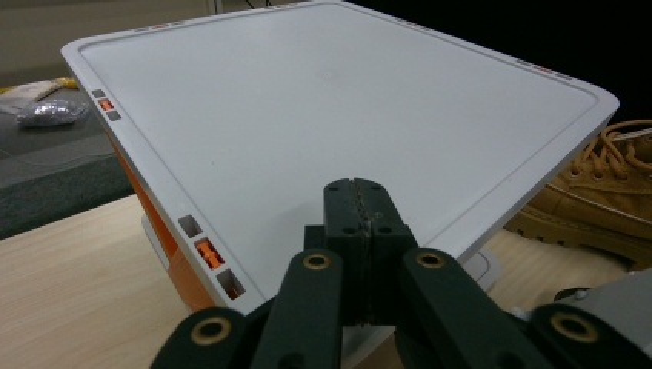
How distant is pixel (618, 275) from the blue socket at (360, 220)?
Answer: The camera can't see the blue socket from here.
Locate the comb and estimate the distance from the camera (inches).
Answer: The camera can't see the comb from here.
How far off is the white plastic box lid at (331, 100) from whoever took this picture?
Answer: 6.9 in
